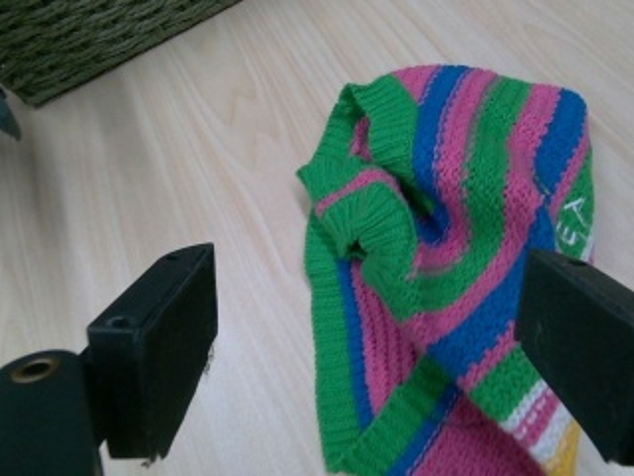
quick q: the spot at pixel (24, 169) under 0.1 metres from the cam? (yes/no) no
Depth of the spot at pixel (280, 197) from the viewer? Reply in plain English. The range from the camera to the spot at pixel (280, 197) is 0.245 metres.
What's the depth of the spot at pixel (238, 276) in this frame? Reply in plain English. Relative to the camera, the spot at pixel (238, 276) sits at a depth of 0.231 metres.
